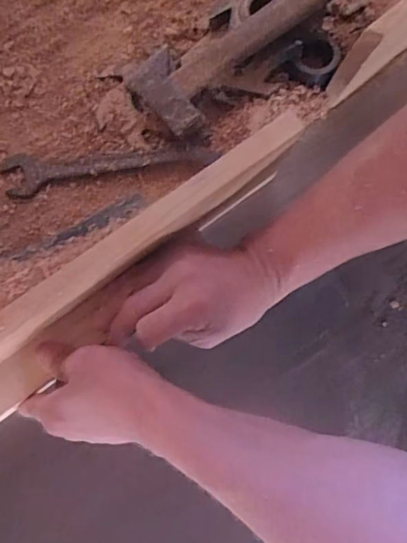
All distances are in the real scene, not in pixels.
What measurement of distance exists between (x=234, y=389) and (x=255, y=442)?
157 millimetres

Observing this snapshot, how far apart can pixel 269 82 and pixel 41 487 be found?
0.455 meters

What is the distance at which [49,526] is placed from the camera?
428 millimetres

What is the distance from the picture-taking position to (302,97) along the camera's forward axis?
0.481 metres

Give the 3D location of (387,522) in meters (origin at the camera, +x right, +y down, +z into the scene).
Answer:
(0.084, 0.115, 0.234)

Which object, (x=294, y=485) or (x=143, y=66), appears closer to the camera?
(x=294, y=485)

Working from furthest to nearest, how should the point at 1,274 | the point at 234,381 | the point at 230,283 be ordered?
1. the point at 234,381
2. the point at 230,283
3. the point at 1,274

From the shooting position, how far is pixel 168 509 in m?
0.446

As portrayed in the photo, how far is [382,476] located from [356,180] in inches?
7.89

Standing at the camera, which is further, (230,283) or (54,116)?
(54,116)

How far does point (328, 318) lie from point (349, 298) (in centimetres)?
2.8

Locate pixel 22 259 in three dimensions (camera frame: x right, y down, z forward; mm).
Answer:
(-135, -9, 338)

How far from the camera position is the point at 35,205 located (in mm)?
459

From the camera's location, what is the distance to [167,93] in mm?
445

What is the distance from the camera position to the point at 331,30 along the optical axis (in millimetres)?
487

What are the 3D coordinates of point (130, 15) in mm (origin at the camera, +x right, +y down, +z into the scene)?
(-80, -283, 490)

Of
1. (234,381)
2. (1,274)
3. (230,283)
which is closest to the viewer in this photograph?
(1,274)

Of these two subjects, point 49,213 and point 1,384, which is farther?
point 49,213

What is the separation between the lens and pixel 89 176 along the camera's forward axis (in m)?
0.463

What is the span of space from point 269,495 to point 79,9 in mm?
494

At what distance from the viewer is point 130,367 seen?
34.7 centimetres

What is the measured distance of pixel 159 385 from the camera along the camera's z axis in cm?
33.9

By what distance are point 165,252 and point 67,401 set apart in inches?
5.40
